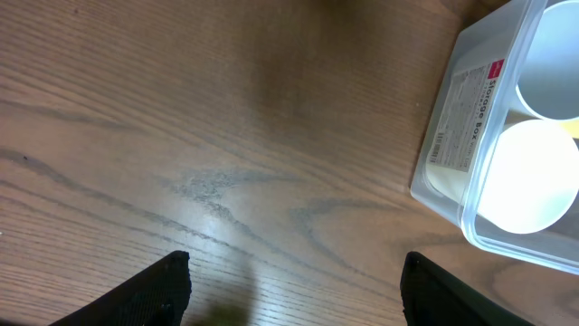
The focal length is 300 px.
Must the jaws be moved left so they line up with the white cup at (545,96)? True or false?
false

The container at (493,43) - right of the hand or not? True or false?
true

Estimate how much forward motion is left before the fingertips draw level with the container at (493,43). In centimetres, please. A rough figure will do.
about 16 cm

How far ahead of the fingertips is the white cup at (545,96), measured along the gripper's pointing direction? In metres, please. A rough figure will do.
about 0.14 m

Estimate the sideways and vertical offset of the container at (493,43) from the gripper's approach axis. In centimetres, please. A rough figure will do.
right: 15 cm, up: 6 cm

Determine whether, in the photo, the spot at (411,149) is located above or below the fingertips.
above

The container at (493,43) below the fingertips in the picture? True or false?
false

